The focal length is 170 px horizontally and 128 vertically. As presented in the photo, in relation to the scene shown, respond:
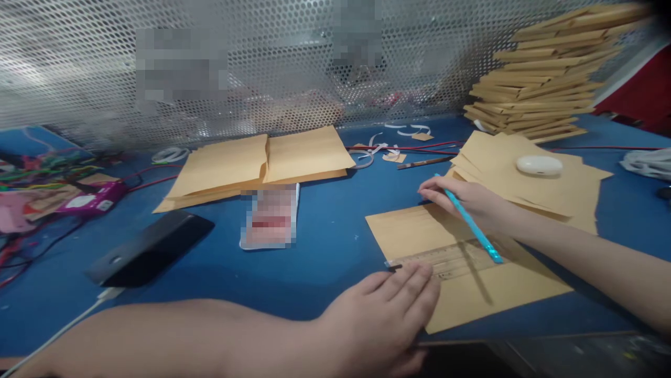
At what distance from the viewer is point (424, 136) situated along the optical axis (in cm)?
45.8

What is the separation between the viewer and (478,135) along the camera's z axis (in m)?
0.372

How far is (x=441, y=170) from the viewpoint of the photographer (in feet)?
1.166

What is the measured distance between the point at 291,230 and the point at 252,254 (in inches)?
2.86

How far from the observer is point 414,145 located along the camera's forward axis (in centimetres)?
43.3

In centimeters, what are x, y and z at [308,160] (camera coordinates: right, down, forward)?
(-8.4, -8.3, 41.2)

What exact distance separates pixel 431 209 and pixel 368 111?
18.31 inches

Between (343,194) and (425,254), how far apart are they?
0.595 feet

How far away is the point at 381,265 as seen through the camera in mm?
226

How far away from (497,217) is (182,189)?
56.3 centimetres

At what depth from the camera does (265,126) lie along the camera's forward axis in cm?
55.7

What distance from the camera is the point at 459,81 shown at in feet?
1.758

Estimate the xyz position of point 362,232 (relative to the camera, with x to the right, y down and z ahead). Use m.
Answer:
(0.030, 0.095, 0.264)

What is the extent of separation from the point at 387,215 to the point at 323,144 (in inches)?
12.19

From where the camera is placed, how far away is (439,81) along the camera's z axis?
1.743 feet

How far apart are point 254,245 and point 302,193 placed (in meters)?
0.143

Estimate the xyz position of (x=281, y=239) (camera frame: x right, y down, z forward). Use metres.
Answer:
(-0.100, 0.114, 0.273)

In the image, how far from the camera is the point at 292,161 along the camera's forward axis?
1.379 feet
